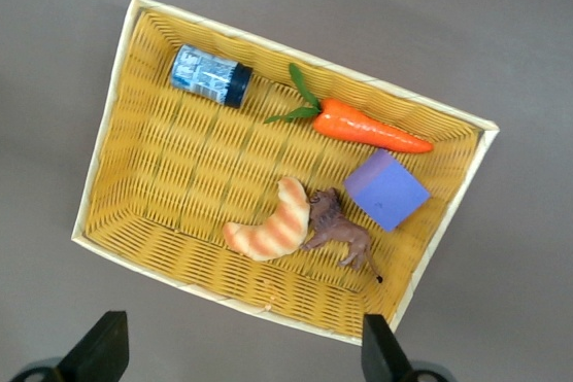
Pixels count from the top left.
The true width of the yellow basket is 383 mm.
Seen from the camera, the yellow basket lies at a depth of 486 mm.
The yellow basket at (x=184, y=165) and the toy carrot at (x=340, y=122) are 194 mm apart.
